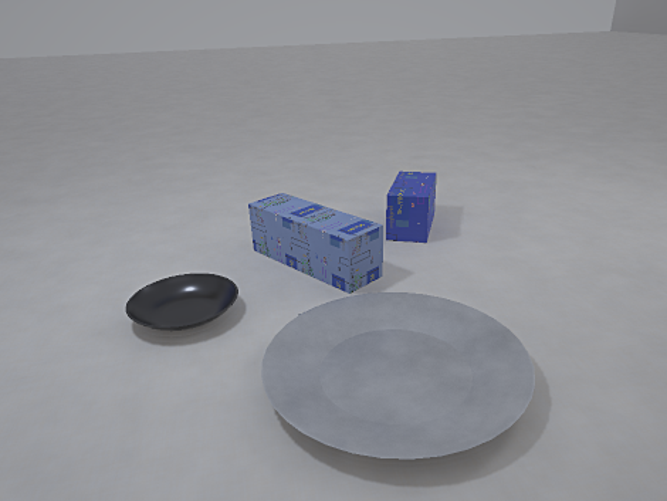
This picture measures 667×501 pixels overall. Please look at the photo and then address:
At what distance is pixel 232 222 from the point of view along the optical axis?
91.8cm

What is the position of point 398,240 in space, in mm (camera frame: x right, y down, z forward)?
(100, -15, 814)

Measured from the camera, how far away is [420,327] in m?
0.582

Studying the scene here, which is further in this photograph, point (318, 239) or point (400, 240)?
point (400, 240)

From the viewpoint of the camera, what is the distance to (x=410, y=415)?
45.8 centimetres

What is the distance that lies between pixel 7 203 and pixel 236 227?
502mm

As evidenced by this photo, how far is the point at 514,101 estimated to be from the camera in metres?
1.887

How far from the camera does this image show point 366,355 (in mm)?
542

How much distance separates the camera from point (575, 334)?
567mm

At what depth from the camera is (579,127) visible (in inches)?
58.53

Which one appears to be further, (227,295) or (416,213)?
(416,213)

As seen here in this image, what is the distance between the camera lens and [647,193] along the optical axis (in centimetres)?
96.9

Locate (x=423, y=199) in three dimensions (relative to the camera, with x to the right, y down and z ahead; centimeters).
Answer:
(13.3, -7.5, 77.7)

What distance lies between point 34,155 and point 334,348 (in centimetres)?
120.2

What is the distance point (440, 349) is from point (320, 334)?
13.1cm

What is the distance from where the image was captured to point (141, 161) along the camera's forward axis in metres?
1.315

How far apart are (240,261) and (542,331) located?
1.391 ft

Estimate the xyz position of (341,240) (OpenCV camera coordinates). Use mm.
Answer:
(10, -12, 647)

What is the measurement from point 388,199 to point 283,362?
356 mm

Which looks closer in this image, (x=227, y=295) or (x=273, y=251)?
(x=227, y=295)
